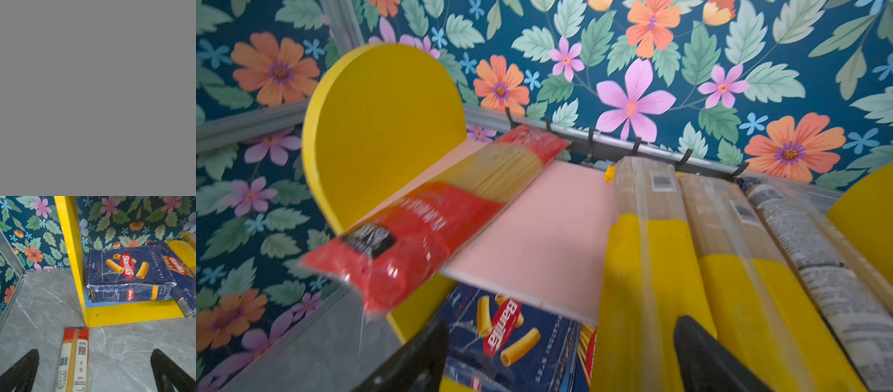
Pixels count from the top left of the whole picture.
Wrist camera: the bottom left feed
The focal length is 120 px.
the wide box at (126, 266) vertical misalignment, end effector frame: up by 0.7 cm
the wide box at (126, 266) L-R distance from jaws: right by 8.2 cm
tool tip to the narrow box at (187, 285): 29.2 cm
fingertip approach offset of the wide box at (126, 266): 22.5 cm
